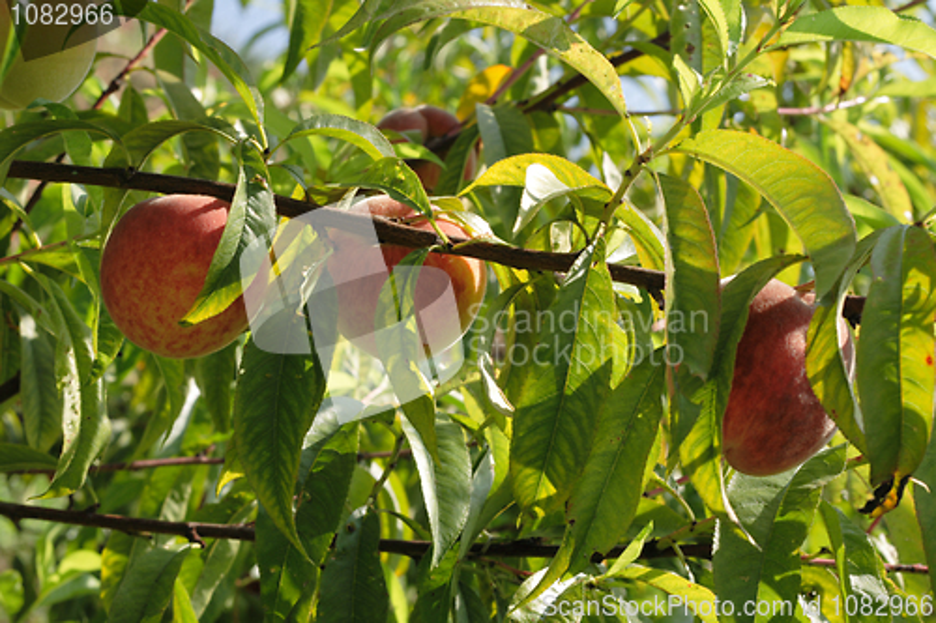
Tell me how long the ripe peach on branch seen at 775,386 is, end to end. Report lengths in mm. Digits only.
79

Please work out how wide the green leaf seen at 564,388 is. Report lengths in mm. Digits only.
29

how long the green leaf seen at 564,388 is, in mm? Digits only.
101

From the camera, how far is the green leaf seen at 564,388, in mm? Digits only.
394

